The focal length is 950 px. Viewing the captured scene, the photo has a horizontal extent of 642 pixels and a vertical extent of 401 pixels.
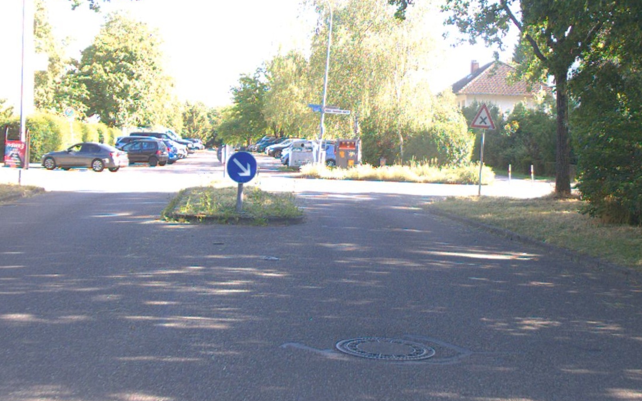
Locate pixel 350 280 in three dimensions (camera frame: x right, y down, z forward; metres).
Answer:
(0.33, 0.86, 10.76)

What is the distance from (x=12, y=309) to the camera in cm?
875

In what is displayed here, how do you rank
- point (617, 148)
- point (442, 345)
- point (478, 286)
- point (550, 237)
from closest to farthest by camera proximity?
1. point (442, 345)
2. point (478, 286)
3. point (550, 237)
4. point (617, 148)

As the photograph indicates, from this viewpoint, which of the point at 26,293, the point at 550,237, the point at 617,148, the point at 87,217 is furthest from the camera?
the point at 87,217

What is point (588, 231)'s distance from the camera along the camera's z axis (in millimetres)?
16528

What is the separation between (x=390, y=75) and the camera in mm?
50227

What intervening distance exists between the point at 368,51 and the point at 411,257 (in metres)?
38.3

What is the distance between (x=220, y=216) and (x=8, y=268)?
6368 mm

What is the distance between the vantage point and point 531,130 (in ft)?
177

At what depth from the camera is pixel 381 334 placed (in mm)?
7978

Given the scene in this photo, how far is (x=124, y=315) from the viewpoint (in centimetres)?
850

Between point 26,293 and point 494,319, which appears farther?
point 26,293

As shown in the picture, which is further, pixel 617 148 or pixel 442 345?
pixel 617 148

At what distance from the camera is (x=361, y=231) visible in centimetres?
1716

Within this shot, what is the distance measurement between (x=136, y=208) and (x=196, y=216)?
14.4 ft

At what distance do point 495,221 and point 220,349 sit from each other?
43.1ft

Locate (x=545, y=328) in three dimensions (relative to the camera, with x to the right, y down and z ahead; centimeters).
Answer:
(197, 107, 837)

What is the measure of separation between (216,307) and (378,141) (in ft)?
153

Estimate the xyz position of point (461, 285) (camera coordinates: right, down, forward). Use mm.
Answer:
(1618, 927, 10983)

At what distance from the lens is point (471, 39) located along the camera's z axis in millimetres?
28566

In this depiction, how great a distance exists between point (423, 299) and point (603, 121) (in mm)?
9640

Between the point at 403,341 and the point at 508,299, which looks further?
the point at 508,299

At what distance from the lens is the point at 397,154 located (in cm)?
5368
